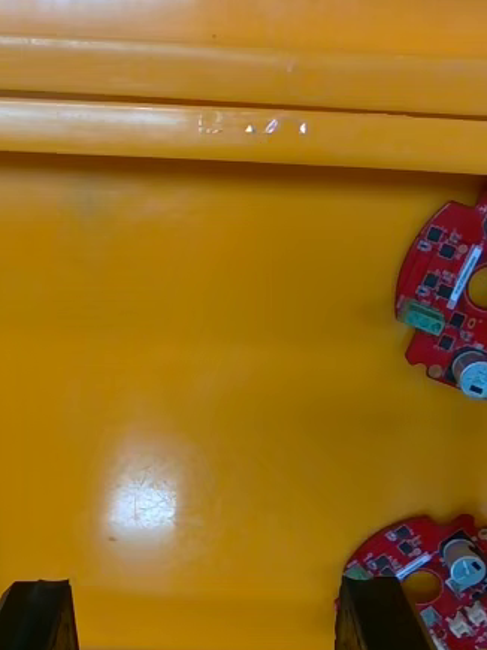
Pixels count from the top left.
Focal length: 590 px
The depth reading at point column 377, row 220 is two hundred forty-five millimetres.
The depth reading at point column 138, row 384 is two hundred sixty-six millimetres.
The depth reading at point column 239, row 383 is two hundred sixty-eight millimetres.
